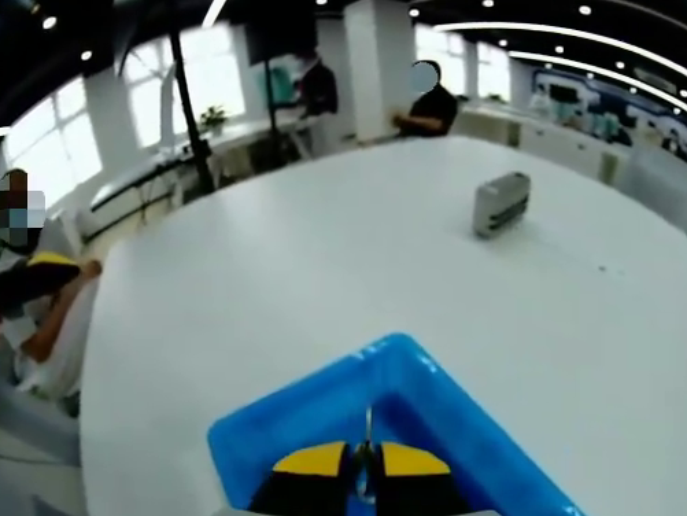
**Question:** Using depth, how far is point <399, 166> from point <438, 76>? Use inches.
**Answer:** 63.6 inches

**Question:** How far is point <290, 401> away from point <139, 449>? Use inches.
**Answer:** 6.0 inches

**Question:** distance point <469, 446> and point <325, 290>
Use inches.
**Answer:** 7.8 inches

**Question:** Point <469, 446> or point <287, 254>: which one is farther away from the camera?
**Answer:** point <287, 254>

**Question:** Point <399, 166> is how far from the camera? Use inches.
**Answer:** 24.6 inches

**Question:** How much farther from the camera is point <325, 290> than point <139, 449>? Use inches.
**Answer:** 5.4 inches

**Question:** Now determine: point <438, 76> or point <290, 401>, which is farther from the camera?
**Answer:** point <438, 76>

